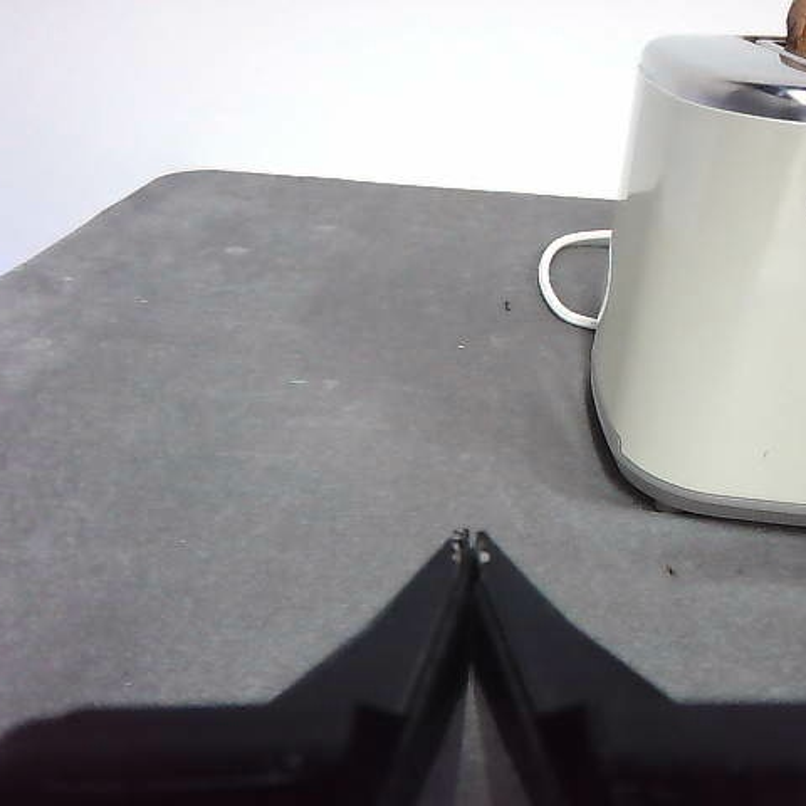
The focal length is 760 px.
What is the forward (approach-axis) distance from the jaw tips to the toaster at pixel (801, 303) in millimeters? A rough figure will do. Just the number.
148

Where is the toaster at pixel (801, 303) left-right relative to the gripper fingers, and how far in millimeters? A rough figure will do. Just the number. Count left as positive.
-116

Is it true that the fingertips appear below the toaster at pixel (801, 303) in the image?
yes

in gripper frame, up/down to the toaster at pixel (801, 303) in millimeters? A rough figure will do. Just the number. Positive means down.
-11

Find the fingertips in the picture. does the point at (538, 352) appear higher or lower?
higher

